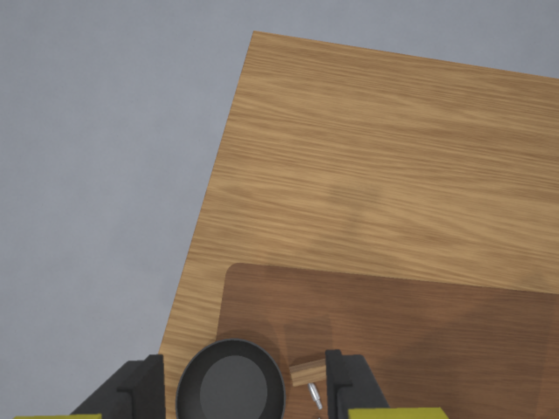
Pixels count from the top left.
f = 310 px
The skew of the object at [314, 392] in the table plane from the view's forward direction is 26°.
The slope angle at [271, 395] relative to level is 39°.
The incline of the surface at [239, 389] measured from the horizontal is 0°.
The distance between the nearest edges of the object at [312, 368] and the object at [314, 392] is 0.004 metres.
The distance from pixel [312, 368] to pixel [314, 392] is 0.044 metres.
